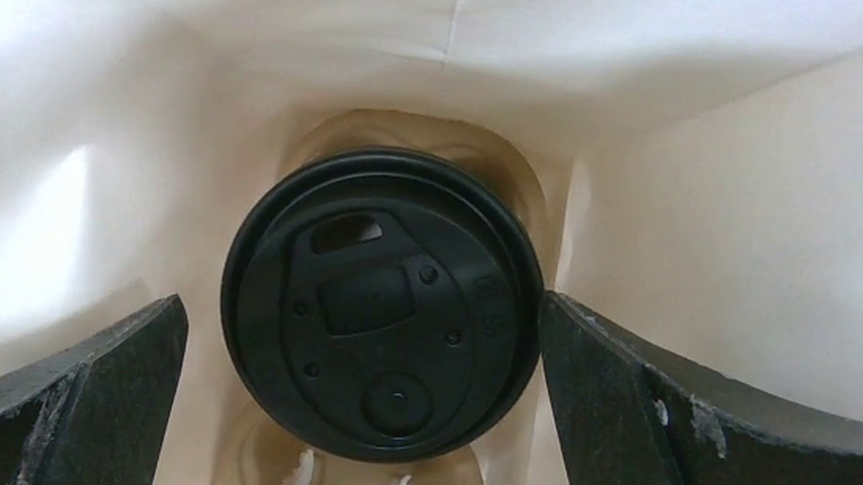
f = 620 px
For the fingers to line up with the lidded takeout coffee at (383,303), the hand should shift 5 millimetres right.
